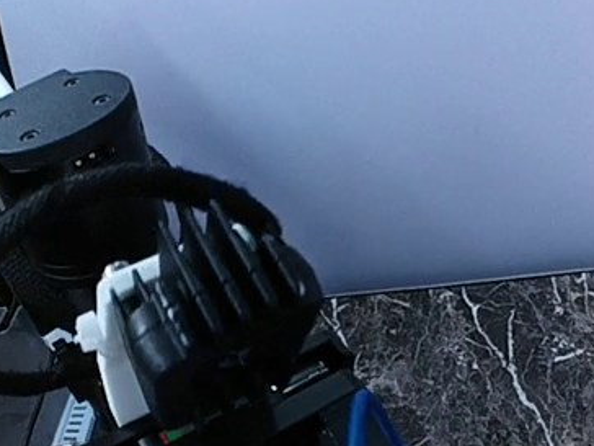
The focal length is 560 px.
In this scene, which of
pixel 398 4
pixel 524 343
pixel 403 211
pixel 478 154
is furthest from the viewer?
pixel 403 211

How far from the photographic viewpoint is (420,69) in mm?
571

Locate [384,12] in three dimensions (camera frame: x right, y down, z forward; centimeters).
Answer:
(8.5, -21.4, 53.7)

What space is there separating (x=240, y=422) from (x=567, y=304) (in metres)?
0.57

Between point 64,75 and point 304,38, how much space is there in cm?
39.2

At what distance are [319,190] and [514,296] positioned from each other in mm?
271

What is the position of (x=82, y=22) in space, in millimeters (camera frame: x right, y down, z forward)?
(-236, -217, 556)

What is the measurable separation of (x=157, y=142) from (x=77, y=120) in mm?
486

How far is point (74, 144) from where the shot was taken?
0.16 metres

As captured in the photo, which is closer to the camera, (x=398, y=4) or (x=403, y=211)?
(x=398, y=4)

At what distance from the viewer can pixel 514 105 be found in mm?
586

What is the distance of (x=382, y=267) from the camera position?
0.73 m

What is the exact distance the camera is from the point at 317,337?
0.587 feet

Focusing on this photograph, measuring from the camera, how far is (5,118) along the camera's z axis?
181 mm

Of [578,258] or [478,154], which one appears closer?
[478,154]

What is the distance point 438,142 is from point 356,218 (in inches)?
5.48

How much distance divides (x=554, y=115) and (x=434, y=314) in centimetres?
27.4

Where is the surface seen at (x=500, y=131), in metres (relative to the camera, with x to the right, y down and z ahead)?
(0.230, -0.107, 0.606)

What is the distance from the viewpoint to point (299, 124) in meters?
0.62

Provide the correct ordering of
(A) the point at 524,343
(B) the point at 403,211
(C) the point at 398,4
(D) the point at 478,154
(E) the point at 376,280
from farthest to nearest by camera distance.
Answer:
(E) the point at 376,280, (B) the point at 403,211, (D) the point at 478,154, (A) the point at 524,343, (C) the point at 398,4

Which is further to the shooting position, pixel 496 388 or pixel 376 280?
pixel 376 280

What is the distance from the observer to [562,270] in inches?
28.30

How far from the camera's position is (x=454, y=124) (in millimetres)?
605
